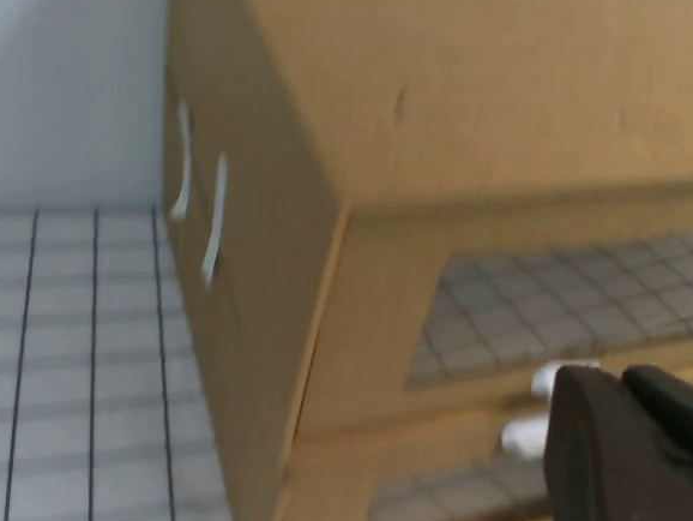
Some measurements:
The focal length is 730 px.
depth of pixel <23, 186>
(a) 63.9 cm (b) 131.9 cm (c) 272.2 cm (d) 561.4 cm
(a) 63.9 cm

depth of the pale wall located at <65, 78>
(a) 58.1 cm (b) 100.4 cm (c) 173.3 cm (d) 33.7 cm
(a) 58.1 cm

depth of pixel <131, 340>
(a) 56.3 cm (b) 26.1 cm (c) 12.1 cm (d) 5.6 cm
(a) 56.3 cm

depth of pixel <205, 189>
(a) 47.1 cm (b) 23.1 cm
(a) 47.1 cm

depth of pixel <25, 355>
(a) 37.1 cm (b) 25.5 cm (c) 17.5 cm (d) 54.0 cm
(d) 54.0 cm

